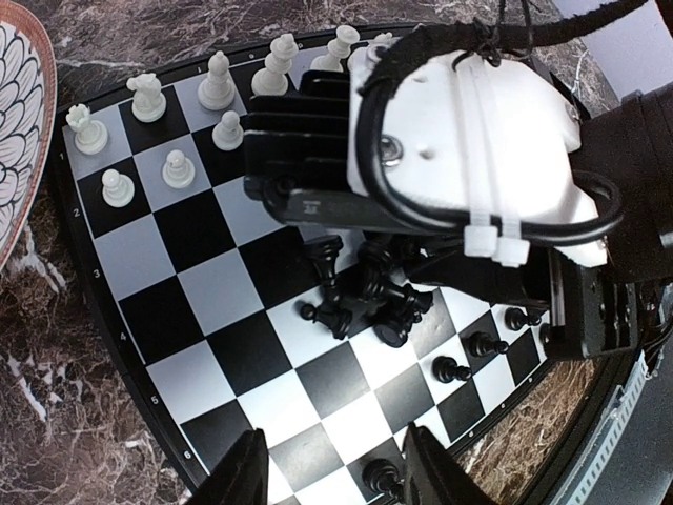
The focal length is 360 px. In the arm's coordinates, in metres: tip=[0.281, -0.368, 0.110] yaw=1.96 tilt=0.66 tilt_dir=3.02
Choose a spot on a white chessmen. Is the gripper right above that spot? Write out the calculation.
White chessmen: pixel (92, 132)
Spot straight below the gripper: (278, 389)
Error right in the picture ≈ -0.095 m
Error up in the picture ≈ 0.121 m
Picture right, in the arm's axes = (cos(yaw), sin(yaw)) = (cos(1.96), sin(1.96)) = (-0.379, 0.925)
Picture up, in the arm's axes = (-sin(yaw), cos(yaw)) = (-0.925, -0.379)
Move = error right · picture right + error up · picture up = -0.095 · (-0.379, 0.925) + 0.121 · (-0.925, -0.379) = (-0.076, -0.134) m
Goal = tip + move = (0.281, -0.368) + (-0.076, -0.134) = (0.205, -0.502) m
Length of the move = √((-0.076)² + (-0.134)²) = 0.154 m
Lined up (within 0.02 m)? 0.154 ≥ 0.02, so no
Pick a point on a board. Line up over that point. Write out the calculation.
Board: pixel (195, 281)
Spot straight below the gripper: (278, 389)
Error right in the picture ≈ -0.039 m
Error up in the picture ≈ 0.053 m
Picture right, in the arm's axes = (cos(yaw), sin(yaw)) = (cos(1.96), sin(1.96)) = (-0.379, 0.925)
Picture up, in the arm's axes = (-sin(yaw), cos(yaw)) = (-0.925, -0.379)
Move = error right · picture right + error up · picture up = -0.039 · (-0.379, 0.925) + 0.053 · (-0.925, -0.379) = (-0.034, -0.056) m
Goal = tip + move = (0.281, -0.368) + (-0.034, -0.056) = (0.247, -0.424) m
Length of the move = √((-0.034)² + (-0.056)²) = 0.066 m
Lined up before the move (within 0.02 m)? 0.066 ≥ 0.02, so no
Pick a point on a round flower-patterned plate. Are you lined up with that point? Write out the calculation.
Round flower-patterned plate: pixel (22, 163)
Spot straight below the gripper: (278, 389)
Error right in the picture ≈ -0.138 m
Error up in the picture ≈ 0.109 m
Picture right, in the arm's axes = (cos(yaw), sin(yaw)) = (cos(1.96), sin(1.96)) = (-0.379, 0.925)
Picture up, in the arm's axes = (-sin(yaw), cos(yaw)) = (-0.925, -0.379)
Move = error right · picture right + error up · picture up = -0.138 · (-0.379, 0.925) + 0.109 · (-0.925, -0.379) = (-0.049, -0.169) m
Goal = tip + move = (0.281, -0.368) + (-0.049, -0.169) = (0.232, -0.537) m
Length of the move = √((-0.049)² + (-0.169)²) = 0.176 m
Lined up (within 0.02 m)? 0.176 ≥ 0.02, so no
